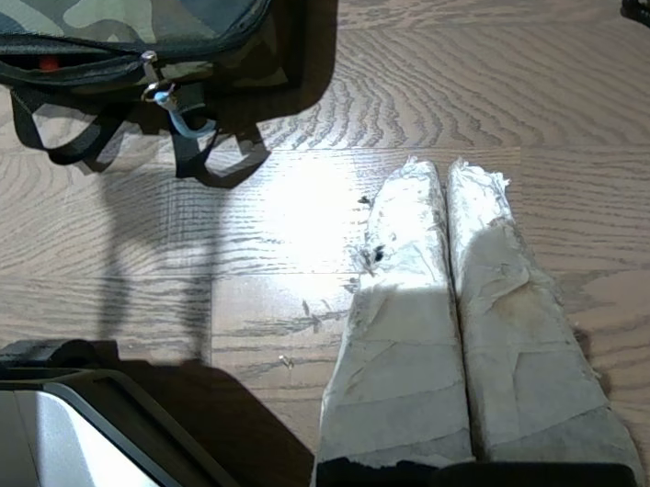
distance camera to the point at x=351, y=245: 0.615 m
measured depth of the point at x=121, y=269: 0.656 m
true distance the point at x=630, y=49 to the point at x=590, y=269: 0.236 m
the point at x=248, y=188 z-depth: 0.639 m
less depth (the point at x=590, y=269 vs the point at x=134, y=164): The point at x=590, y=269
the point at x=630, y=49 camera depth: 0.578 m
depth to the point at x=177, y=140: 0.648 m
